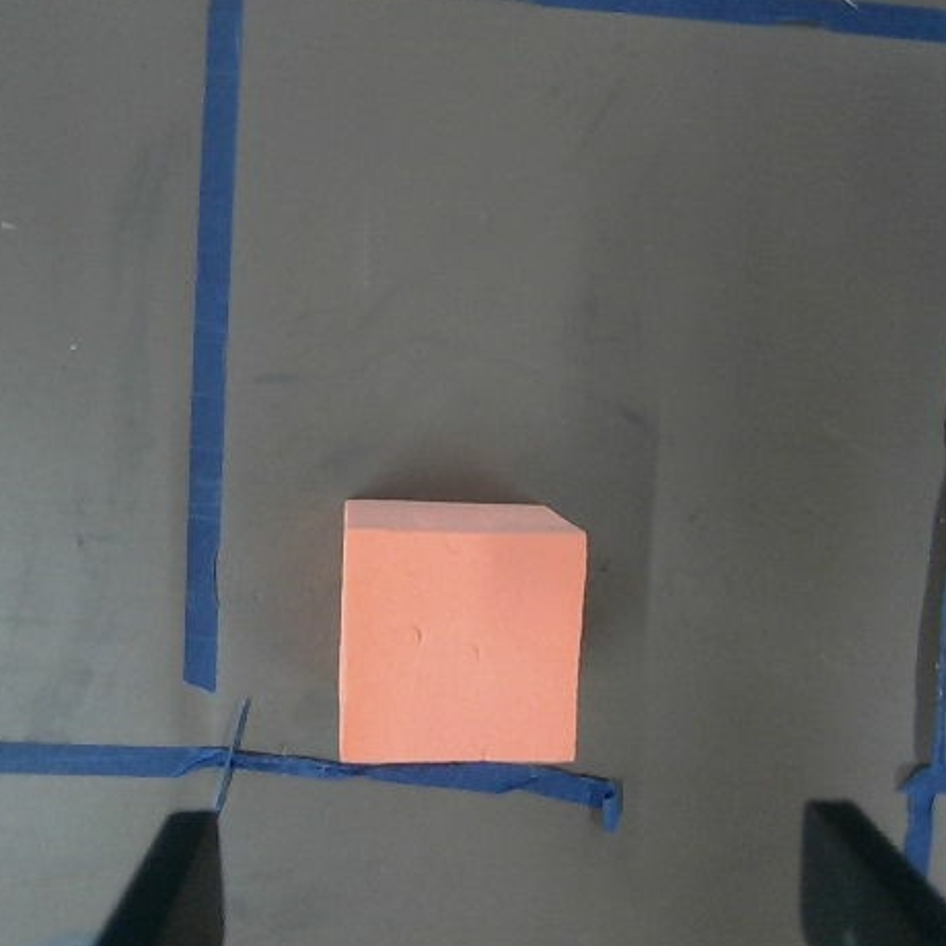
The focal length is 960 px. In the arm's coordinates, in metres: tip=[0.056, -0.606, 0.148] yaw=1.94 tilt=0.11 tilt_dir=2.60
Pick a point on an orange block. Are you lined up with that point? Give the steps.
Orange block: pixel (463, 595)
Spot straight below the gripper: (456, 703)
Offset right in the picture ≈ 0.002 m
Offset up in the picture ≈ 0.028 m
Picture right, in the arm's axes = (cos(yaw), sin(yaw)) = (cos(1.94), sin(1.94)) = (-0.361, 0.933)
Picture up, in the arm's axes = (-sin(yaw), cos(yaw)) = (-0.933, -0.361)
Move = offset right × picture right + offset up × picture up = 0.002 × (-0.361, 0.933) + 0.028 × (-0.933, -0.361) = (-0.027, -0.008) m
Goal = tip + move = (0.056, -0.606) + (-0.027, -0.008) = (0.029, -0.614) m
Length of the move = √((-0.027)² + (-0.008)²) = 0.028 m
Lined up (within 0.02 m)? 0.028 ≥ 0.02, so no
